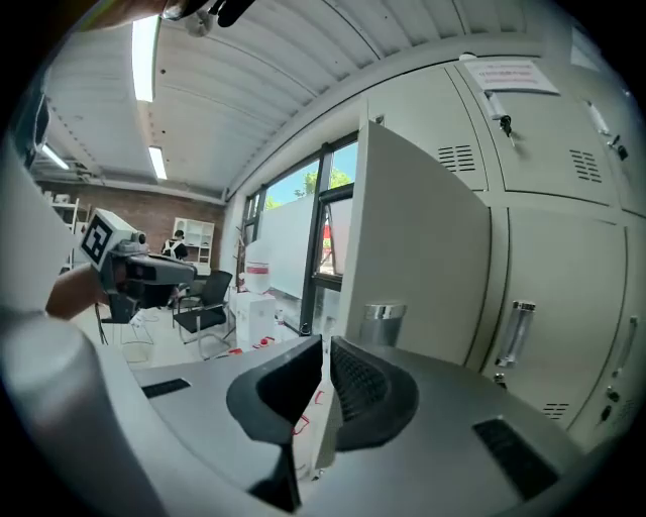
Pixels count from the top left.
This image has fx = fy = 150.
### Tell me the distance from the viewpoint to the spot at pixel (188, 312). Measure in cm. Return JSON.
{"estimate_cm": 146.1}

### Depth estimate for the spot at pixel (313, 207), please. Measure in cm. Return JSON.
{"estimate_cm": 158.4}

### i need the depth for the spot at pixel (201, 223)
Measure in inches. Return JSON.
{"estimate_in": 130.1}

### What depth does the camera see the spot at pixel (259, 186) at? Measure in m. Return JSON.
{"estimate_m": 2.780}

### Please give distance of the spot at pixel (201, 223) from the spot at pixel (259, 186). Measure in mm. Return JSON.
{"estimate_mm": 2066}

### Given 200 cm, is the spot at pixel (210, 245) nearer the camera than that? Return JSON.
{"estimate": false}

